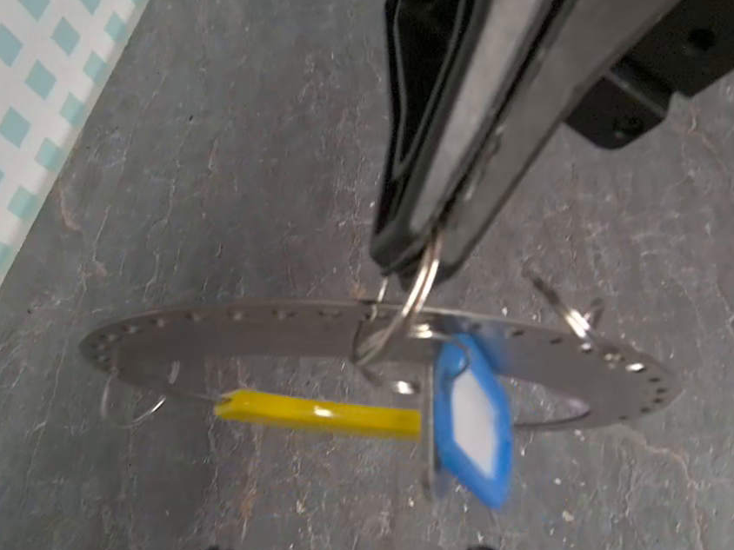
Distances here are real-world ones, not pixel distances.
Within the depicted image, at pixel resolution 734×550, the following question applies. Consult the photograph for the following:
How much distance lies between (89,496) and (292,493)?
17.1 cm

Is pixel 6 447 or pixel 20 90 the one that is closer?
pixel 6 447

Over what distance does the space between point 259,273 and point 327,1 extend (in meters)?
0.300

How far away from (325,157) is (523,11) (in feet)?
1.478

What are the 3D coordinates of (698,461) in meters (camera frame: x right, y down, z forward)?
(0.199, 0.104, 0.364)

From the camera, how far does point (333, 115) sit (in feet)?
1.796

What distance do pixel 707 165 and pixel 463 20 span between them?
41.4 centimetres

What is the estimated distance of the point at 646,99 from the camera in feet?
0.469

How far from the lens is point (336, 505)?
407mm

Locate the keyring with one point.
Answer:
(265,328)

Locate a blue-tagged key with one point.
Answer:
[470,423]

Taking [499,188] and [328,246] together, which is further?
[328,246]

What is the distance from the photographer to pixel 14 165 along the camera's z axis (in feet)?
2.007

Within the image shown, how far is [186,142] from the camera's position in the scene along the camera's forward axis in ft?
1.911

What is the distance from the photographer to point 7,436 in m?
0.497

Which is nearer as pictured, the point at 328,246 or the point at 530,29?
the point at 530,29

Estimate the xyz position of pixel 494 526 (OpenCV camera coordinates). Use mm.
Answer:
(79, 148, 378)

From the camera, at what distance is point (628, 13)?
0.091 meters

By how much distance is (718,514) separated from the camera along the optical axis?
1.153 ft

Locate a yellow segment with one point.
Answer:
(317,419)
